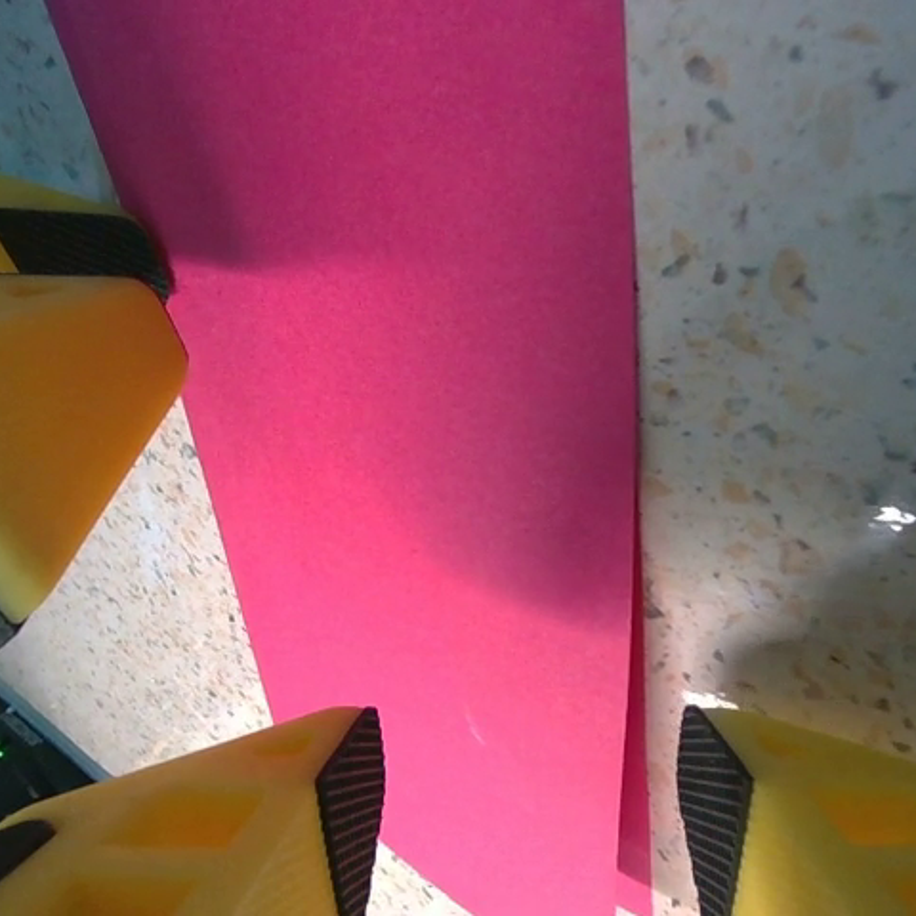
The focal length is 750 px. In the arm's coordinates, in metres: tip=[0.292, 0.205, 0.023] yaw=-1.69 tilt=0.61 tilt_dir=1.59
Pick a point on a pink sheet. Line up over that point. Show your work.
Pink sheet: pixel (384, 186)
Going straight down, the gripper lands at: (600, 658)
Offset right in the image ≈ -0.031 m
Offset up in the image ≈ 0.061 m
Image right, in the arm's axes = (cos(yaw), sin(yaw)) = (cos(-1.69), sin(-1.69)) = (-0.119, -0.993)
Image up, in the arm's axes = (-sin(yaw), cos(yaw)) = (0.993, -0.119)
Move = offset right × image right + offset up × image up = -0.031 × (-0.119, -0.993) + 0.061 × (0.993, -0.119) = (0.064, 0.024) m
Target = tip + move = (0.292, 0.205) + (0.064, 0.024) = (0.356, 0.229) m
Length of the move = √(0.064² + 0.024²) = 0.068 m
Lined up to begin with (within 0.02 m)? 0.068 ≥ 0.02, so no
